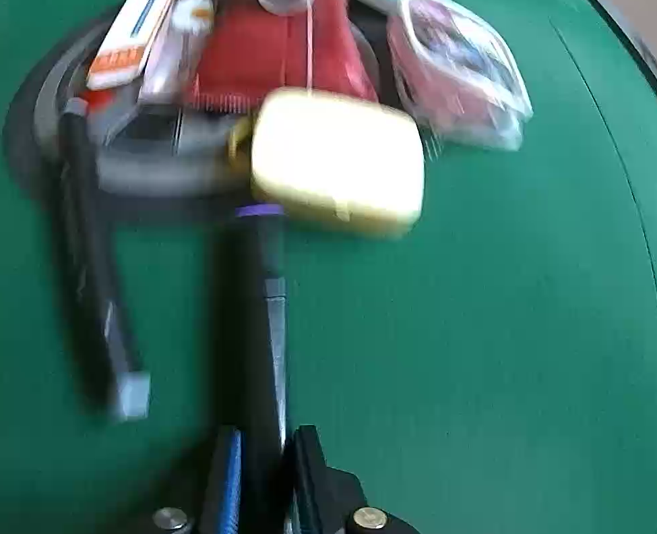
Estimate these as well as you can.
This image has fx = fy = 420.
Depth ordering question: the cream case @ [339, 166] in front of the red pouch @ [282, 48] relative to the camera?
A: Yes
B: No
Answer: A
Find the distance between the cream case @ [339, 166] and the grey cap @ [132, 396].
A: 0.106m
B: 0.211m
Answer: A
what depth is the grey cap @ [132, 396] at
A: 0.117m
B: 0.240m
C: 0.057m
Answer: A
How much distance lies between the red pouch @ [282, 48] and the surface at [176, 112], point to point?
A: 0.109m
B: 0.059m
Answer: B
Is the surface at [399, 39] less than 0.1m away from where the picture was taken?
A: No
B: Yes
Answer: A
